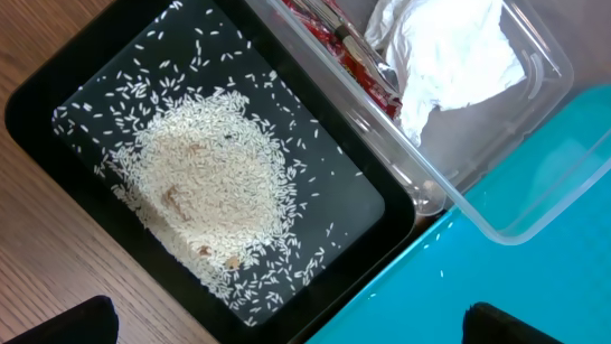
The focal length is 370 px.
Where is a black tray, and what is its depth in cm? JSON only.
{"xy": [71, 70], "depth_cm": 27.2}
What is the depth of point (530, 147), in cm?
32.5
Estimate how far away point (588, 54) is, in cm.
32.0
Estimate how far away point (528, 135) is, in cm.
31.8
